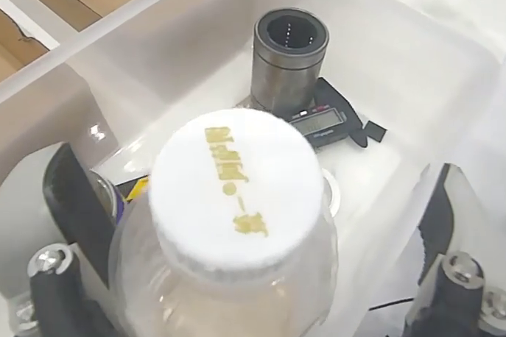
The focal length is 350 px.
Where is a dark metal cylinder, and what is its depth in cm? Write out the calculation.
Pixel: (283, 82)
Endpoints: (253, 54), (320, 71)
Size in the image = √((320 - 253)² + (71 - 54)²) = 69 px
Real size ≈ 4.6 cm
Distance from the camera = focal length × real size / size in the image = 350 × 4.6 / 69 = 23.3 cm
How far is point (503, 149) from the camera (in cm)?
118.4
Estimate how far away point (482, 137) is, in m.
1.207
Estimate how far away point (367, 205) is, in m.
0.254
